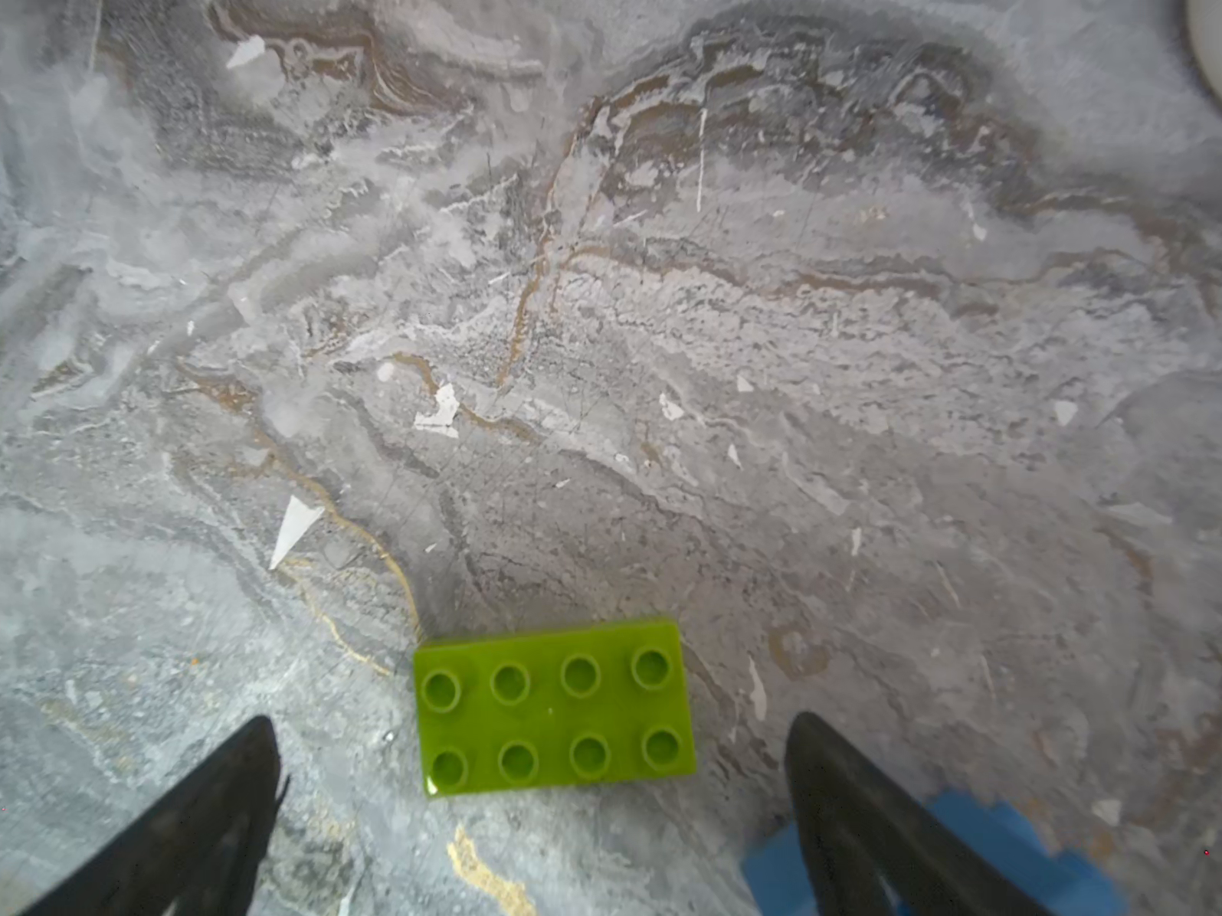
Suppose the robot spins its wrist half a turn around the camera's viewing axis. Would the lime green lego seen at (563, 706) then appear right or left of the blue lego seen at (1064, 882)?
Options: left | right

right

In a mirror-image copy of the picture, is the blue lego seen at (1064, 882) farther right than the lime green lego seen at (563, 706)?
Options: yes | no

no

